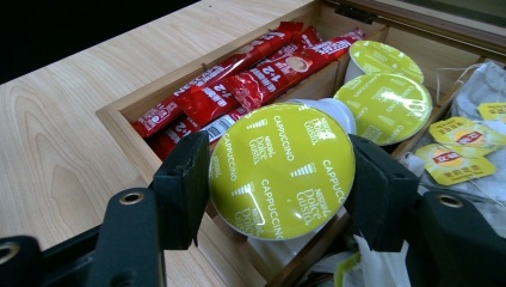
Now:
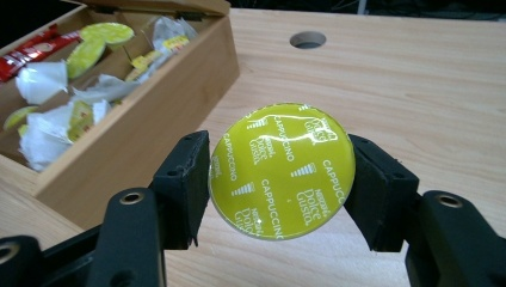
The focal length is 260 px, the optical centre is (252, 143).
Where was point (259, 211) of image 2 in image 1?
moved
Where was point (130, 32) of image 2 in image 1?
[417, 68]
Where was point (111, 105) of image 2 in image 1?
hidden
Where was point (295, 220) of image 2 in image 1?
moved
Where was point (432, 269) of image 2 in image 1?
on the gripper
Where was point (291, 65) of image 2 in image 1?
out of view
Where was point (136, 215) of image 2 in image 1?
on the gripper
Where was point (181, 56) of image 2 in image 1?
out of view
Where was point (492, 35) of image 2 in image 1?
out of view
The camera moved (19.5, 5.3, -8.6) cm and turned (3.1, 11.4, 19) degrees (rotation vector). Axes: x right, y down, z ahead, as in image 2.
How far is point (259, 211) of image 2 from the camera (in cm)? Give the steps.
Match in image 1: it moved, so can't triangulate
Depth ≈ 7.4 cm
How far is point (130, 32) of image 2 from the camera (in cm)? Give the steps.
Match in image 1: (417, 68)
Lens distortion: small
Without the rotation = (417, 68) rotated by (-3.1, -11.4, -19) degrees = (324, 52)
Shift in x = 324 - 130 = 194 px
Pixels from centre = 324 - 252 = 72 px
Depth = (focal length · move right - pixels from centre · move ahead) / shift = (260 · 19.5 - 72 · (-8.6)) / 194 = (5070 - (-619.2)) / 194 = 5689.2 / 194 = 29.3 cm
